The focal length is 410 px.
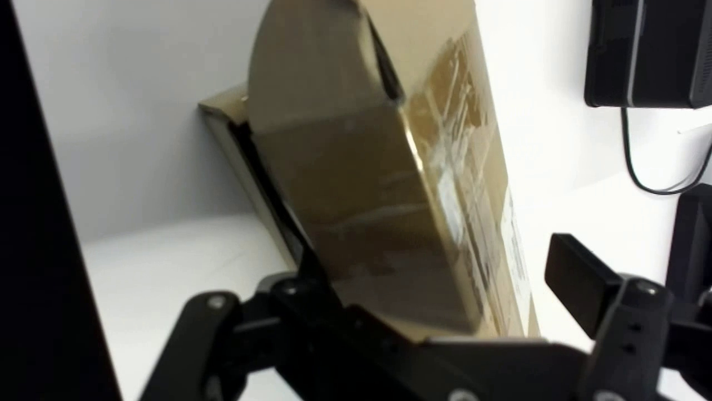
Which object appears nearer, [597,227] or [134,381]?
[134,381]

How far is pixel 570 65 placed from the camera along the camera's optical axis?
1.012 ft

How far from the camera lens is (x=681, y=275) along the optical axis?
492 millimetres

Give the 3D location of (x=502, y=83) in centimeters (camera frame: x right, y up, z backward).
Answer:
(9.7, 8.1, -27.7)

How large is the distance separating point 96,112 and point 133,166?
0.084 feet

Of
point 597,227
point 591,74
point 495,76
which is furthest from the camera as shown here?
point 597,227

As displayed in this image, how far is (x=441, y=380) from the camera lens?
0.241 feet

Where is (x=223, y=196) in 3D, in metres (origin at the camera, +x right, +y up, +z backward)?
(-0.067, 0.003, -0.202)

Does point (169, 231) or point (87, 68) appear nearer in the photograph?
point (87, 68)

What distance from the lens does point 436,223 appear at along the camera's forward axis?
4.27 inches

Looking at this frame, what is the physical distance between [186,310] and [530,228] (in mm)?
294

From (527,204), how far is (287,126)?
0.267 meters

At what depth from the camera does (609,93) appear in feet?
1.028

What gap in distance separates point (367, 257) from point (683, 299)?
555 millimetres

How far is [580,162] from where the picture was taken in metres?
0.346

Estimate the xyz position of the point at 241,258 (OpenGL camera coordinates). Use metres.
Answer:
(-0.062, -0.030, -0.215)

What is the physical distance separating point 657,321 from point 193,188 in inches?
7.12

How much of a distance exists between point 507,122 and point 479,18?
0.073 metres

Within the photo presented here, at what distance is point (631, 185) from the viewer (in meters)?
0.401

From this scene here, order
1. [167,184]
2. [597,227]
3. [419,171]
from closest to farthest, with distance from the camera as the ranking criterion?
[419,171] → [167,184] → [597,227]

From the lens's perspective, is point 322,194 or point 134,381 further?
point 134,381

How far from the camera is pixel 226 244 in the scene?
0.209m

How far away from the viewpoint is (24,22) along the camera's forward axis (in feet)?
0.493
